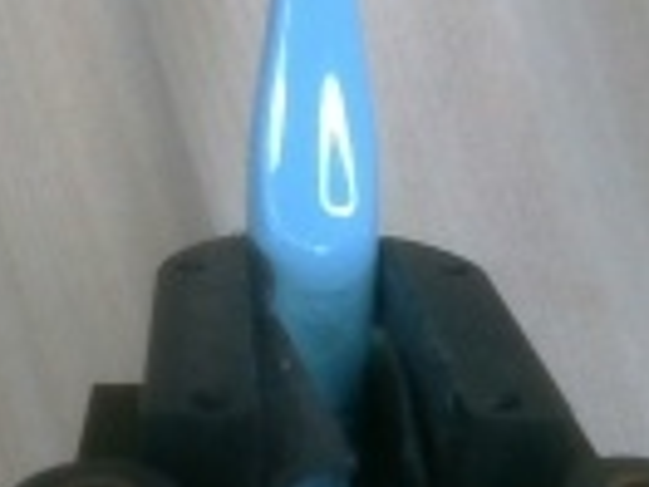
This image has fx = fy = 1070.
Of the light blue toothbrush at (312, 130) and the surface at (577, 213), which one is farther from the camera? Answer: the surface at (577, 213)
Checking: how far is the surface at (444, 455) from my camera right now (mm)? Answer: 73 mm
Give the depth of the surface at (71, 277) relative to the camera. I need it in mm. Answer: 147 mm
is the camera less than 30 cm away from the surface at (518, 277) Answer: yes
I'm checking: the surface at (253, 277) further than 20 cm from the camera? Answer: no
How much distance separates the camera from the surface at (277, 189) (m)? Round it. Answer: 0.09 m
